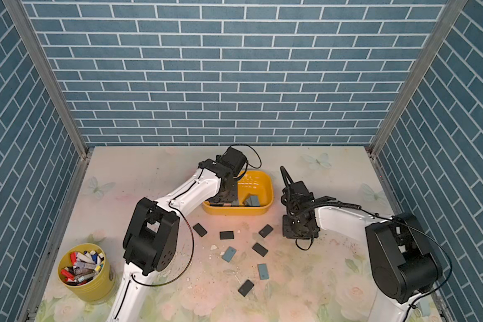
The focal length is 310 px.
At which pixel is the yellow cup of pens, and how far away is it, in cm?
(84, 269), 80.7 cm
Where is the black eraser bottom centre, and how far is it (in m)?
(243, 290), 0.874 m
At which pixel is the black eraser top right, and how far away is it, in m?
(267, 229), 1.000 m
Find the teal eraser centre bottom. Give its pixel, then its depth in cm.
(263, 274), 90.1 cm
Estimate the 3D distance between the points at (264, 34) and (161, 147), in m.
0.596
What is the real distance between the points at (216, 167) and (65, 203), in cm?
68.4
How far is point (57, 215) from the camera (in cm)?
109.0
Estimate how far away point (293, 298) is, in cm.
86.7
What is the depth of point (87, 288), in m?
0.743
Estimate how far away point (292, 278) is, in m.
0.900
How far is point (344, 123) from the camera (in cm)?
117.3
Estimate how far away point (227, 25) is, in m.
0.887
